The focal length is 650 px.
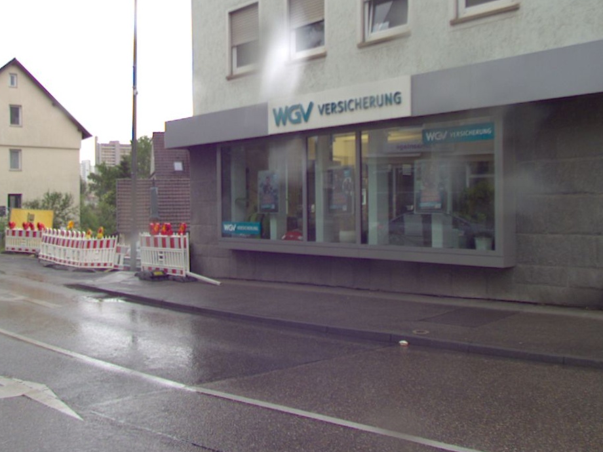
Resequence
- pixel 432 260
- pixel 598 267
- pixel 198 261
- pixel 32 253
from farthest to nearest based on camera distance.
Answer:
pixel 32 253 > pixel 198 261 > pixel 432 260 > pixel 598 267

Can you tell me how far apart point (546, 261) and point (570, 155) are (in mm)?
1519

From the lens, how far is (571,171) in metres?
9.98

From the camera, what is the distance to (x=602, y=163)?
31.7ft

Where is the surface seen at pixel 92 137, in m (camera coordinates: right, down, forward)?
(-14.52, -5.98, 43.74)

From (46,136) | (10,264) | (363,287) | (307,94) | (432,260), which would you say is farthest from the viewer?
(46,136)

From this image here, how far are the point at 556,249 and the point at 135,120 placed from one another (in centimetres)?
1245

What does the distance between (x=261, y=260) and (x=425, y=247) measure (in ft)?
13.7

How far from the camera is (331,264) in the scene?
12923 mm

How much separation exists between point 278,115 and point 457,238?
13.4ft

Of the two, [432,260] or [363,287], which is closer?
[432,260]

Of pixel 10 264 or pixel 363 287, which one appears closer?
pixel 363 287

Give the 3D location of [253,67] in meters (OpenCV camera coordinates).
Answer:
(-1.09, -3.45, 14.57)

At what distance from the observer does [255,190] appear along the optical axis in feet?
56.4

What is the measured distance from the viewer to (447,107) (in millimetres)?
10555

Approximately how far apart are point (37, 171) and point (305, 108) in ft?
112

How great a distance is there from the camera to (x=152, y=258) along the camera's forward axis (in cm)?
1613

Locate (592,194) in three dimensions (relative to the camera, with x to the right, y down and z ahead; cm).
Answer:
(395, -43, 976)

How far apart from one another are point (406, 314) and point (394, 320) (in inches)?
14.2

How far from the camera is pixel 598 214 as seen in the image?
972 centimetres

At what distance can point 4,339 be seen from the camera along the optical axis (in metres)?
40.2

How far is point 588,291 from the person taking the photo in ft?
32.4

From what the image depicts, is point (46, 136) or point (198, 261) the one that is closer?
point (198, 261)
